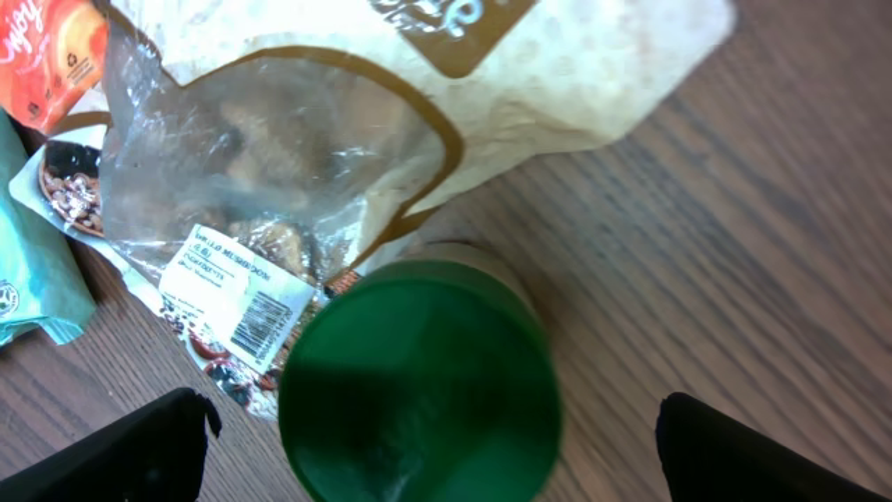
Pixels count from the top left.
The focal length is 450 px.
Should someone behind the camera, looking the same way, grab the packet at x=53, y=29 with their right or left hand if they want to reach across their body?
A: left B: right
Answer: B
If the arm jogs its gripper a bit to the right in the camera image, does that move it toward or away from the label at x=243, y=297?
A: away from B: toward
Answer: A
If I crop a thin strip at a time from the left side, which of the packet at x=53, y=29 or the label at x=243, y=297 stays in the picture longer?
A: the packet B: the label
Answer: B
